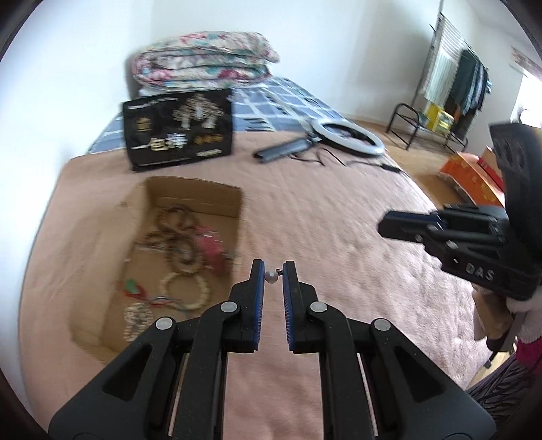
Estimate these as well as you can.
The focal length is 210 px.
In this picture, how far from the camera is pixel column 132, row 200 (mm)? 258
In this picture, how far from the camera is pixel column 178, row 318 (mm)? 203
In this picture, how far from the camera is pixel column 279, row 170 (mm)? 439
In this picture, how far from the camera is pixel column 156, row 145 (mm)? 352
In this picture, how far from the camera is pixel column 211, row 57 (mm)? 780
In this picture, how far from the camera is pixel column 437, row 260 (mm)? 324
